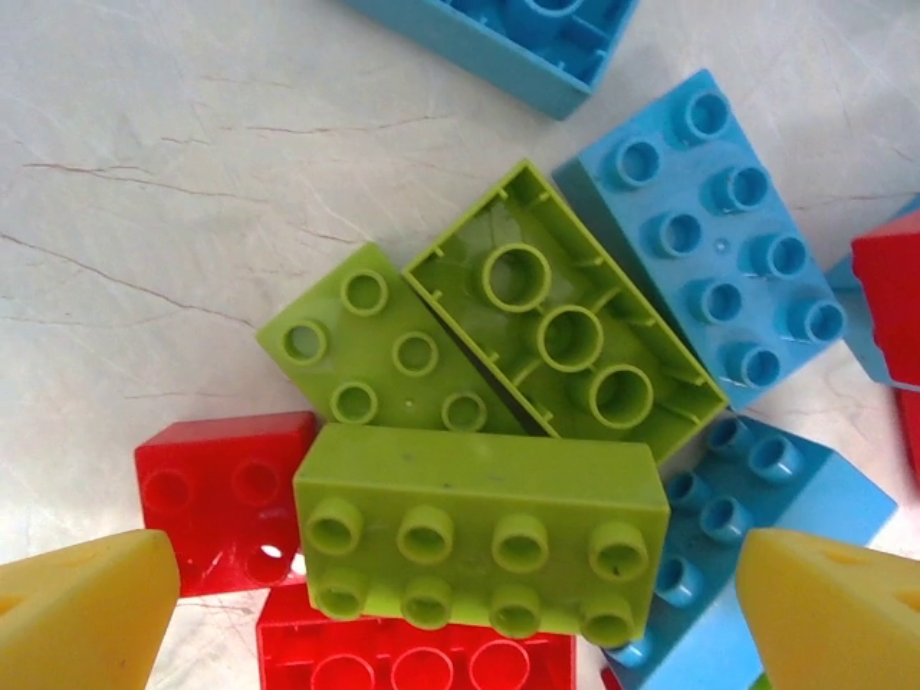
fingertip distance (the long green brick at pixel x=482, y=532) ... 6 millimetres.
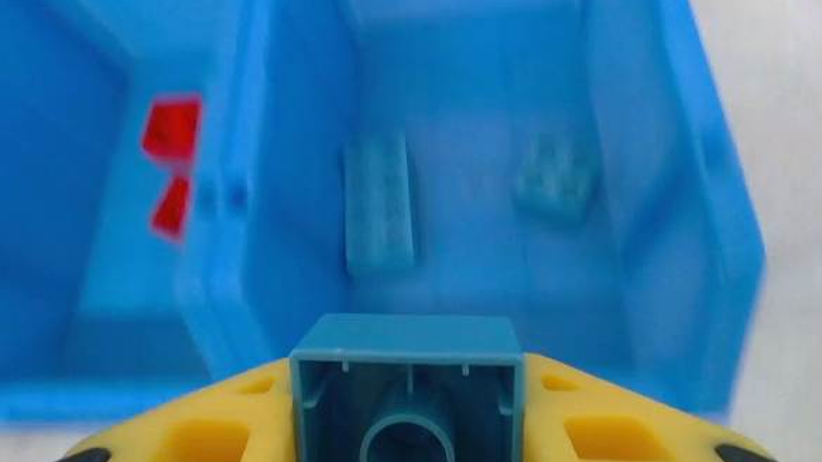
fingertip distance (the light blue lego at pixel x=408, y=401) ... 20 millimetres.
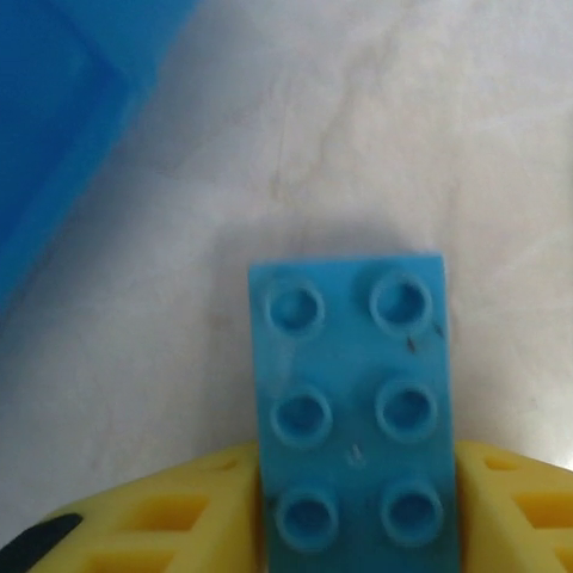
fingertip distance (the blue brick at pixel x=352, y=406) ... 26 millimetres.
